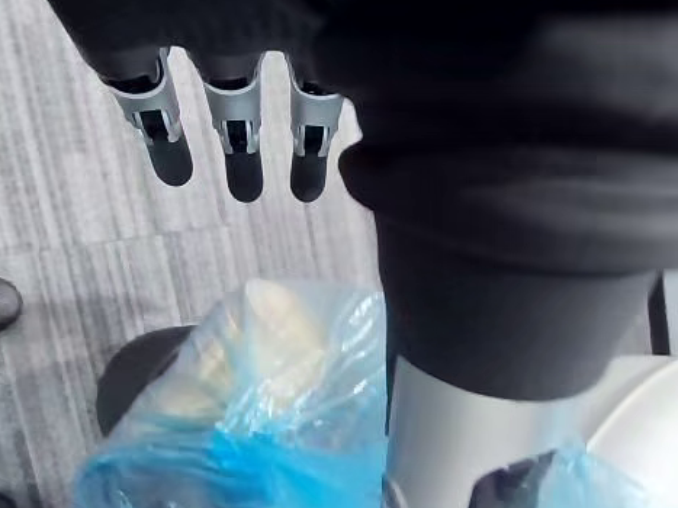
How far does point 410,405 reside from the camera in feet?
0.256

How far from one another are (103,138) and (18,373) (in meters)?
0.287

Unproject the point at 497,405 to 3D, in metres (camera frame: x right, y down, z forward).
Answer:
(0.025, 0.024, 0.069)

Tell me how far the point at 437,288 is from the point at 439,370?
0.050ft

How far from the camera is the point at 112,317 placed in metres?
0.533

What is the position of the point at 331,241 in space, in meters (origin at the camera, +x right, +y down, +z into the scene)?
(-0.011, -0.021, 0.728)

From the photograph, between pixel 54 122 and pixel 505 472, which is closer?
pixel 505 472

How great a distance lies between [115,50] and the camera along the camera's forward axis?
8.0 centimetres

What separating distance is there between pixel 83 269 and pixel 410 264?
1.812ft

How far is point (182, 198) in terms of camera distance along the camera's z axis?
1.929ft

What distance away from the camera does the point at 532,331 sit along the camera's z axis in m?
0.062

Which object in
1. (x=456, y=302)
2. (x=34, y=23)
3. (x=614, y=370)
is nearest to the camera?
(x=456, y=302)

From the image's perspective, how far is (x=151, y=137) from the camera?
15.5 cm

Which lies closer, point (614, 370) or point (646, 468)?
point (646, 468)

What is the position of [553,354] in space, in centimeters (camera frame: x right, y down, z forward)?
(3.1, 1.5, 6.4)

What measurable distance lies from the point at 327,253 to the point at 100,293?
0.335 m

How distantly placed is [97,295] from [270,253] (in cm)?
23.7

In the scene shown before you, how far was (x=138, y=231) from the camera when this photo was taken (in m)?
0.555

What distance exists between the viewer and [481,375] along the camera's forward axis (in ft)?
0.220

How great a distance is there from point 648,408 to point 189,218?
26.67 inches

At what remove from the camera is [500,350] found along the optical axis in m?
0.064

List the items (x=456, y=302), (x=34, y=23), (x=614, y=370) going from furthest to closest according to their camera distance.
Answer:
(x=614, y=370), (x=34, y=23), (x=456, y=302)

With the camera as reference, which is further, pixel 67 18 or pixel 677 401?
pixel 677 401
